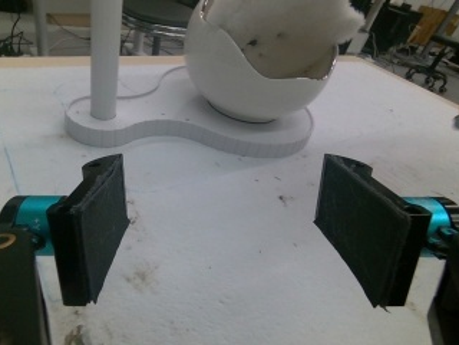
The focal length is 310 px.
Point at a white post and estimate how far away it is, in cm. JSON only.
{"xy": [105, 25], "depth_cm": 21.0}
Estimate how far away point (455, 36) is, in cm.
363.2
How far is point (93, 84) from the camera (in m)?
0.236
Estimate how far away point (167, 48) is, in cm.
186.5
